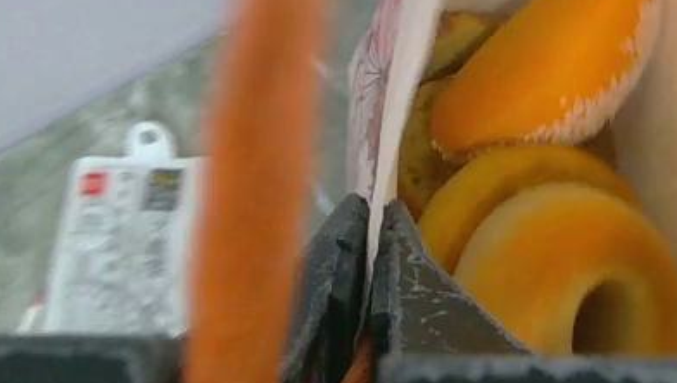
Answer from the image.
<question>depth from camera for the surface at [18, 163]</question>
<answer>43.3 cm</answer>
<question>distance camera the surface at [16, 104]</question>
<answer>42.0 cm</answer>
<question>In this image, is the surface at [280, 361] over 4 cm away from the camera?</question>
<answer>Yep</answer>
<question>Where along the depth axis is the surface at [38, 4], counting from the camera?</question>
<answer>36.5 cm</answer>
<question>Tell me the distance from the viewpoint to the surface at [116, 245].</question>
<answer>40.5 cm</answer>
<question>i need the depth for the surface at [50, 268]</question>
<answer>41.2 cm</answer>
